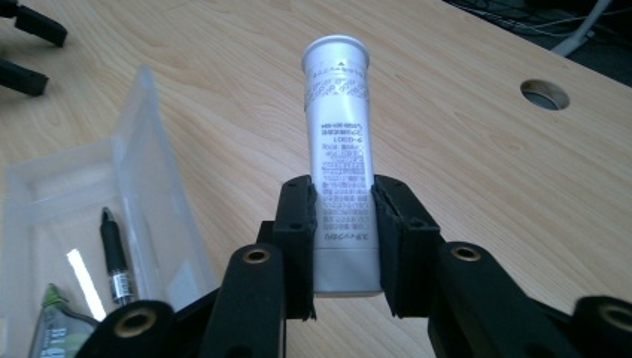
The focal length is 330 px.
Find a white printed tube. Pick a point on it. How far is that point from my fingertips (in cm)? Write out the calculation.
Where the fingertips would meet: at (341, 197), depth ≈ 11.2 cm
White printed tube: at (343, 130), depth ≈ 10.3 cm
Ahead = object depth - fingertip depth = 10.3 - 11.2 = -0.9 cm
Right of the fingertips ≈ 0.0 cm
Down from the fingertips ≈ -2.2 cm
Distance = sqrt(ahead^2 + right^2 + down^2) = sqrt((-0.9)^2 + 0.0^2 + (-2.2)^2) = 2.4 cm
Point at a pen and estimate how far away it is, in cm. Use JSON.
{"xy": [111, 234], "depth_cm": 21.7}
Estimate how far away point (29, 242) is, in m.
0.22
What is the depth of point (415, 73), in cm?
35.0
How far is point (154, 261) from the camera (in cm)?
21.9
